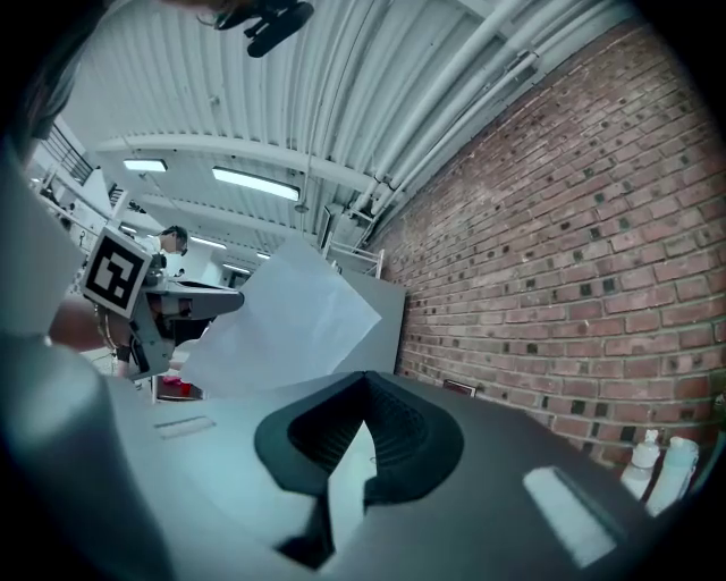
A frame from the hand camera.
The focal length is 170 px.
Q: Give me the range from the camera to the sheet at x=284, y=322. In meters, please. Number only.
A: 0.22
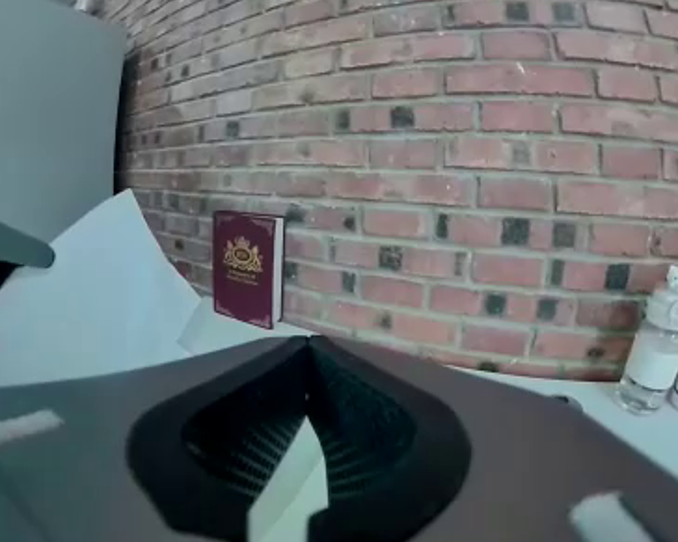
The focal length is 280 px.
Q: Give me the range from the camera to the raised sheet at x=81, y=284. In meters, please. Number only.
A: 0.21
